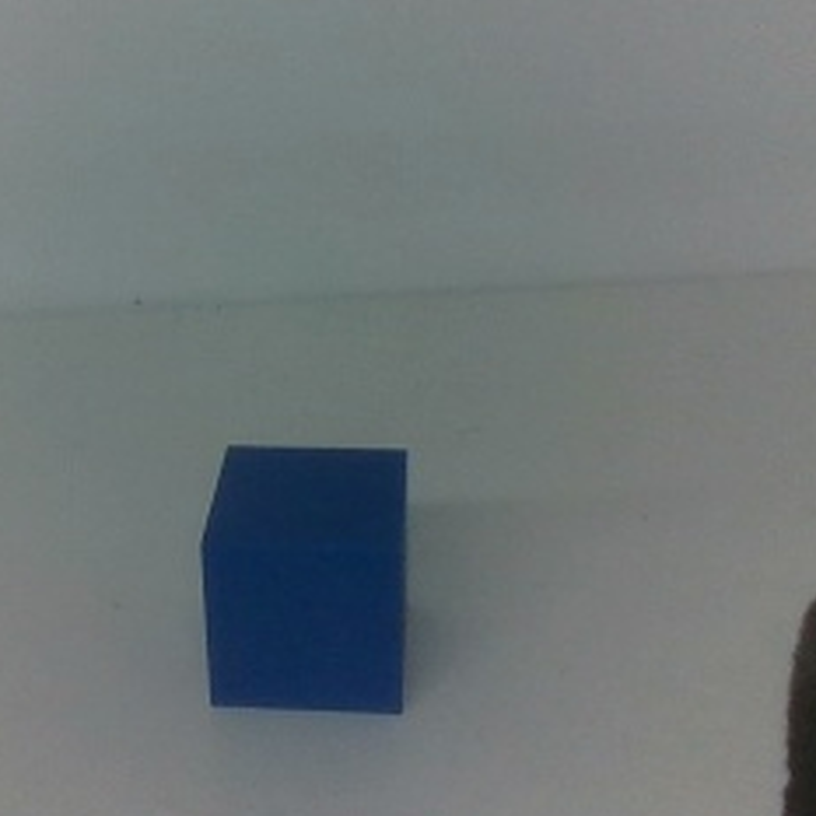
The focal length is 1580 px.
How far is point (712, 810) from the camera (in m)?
0.38
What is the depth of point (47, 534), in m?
0.49
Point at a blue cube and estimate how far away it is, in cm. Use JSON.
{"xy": [309, 579], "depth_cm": 39.5}
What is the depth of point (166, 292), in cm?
64.1
